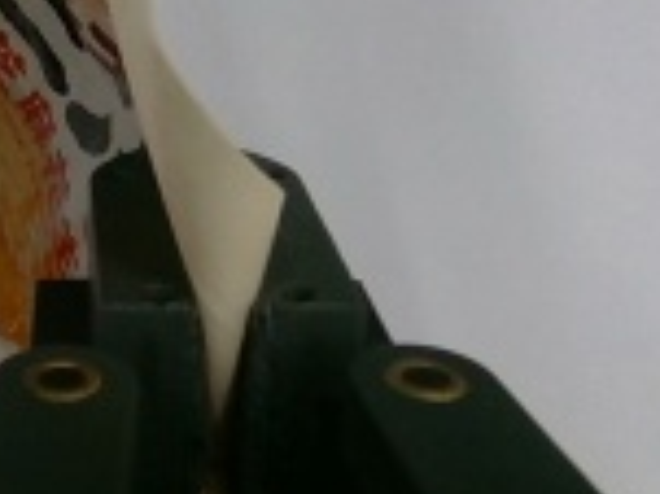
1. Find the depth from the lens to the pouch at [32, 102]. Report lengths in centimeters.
Around 12 centimeters.
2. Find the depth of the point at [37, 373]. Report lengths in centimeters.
Around 7 centimeters.
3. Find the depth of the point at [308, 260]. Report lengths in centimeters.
Around 9 centimeters.
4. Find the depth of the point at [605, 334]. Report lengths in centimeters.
Around 34 centimeters.
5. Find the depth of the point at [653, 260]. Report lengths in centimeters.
Around 36 centimeters.
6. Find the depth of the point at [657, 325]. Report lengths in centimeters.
Around 35 centimeters.
